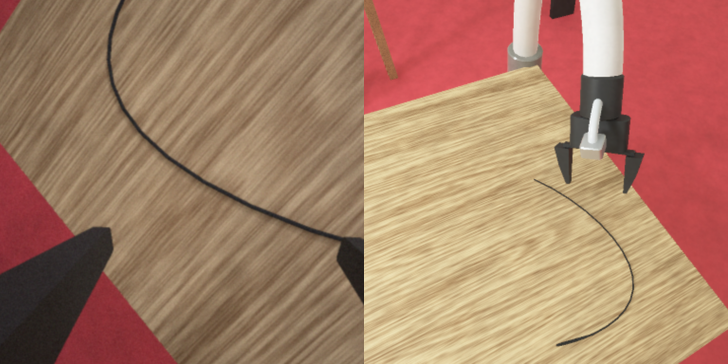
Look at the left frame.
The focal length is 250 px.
Q: Given the spot at pixel [129, 19] and the spot at pixel [280, 340], return the one farther from the camera.
A: Of the spot at pixel [129, 19] and the spot at pixel [280, 340], the one with the larger depth is the spot at pixel [129, 19].
Q: closer one? the spot at pixel [52, 156] / the spot at pixel [231, 255]
A: Looking at the spot at pixel [52, 156] and the spot at pixel [231, 255], what sits nearer the lens is the spot at pixel [231, 255].
Q: What is the depth value of the spot at pixel [224, 212] (cm)?
A: Relative to the camera, the spot at pixel [224, 212] sits at a depth of 16.7 centimetres.
Q: Find the distance between the spot at pixel [95, 47] and the camera. [cm]
A: The picture puts the spot at pixel [95, 47] at a depth of 22.5 centimetres.
Q: What is the depth value of the spot at pixel [132, 255] (cm)?
A: From the viewpoint of this photo, the spot at pixel [132, 255] is 18.9 centimetres away.
Q: Judging from the image, how far is the spot at pixel [132, 255] from the spot at pixel [95, 47] (cm)?
A: Measured point to point, the spot at pixel [132, 255] and the spot at pixel [95, 47] are 17.4 centimetres apart.
Q: How far do you reckon the spot at pixel [231, 255] is from the spot at pixel [52, 156] (cm)?
A: The estimated distance from the spot at pixel [52, 156] to the spot at pixel [231, 255] is 17.4 centimetres.
Q: Now find how far the spot at pixel [129, 19] is from the spot at pixel [224, 212]. [cm]
A: The distance separating the spot at pixel [224, 212] and the spot at pixel [129, 19] is roughly 17.3 centimetres.
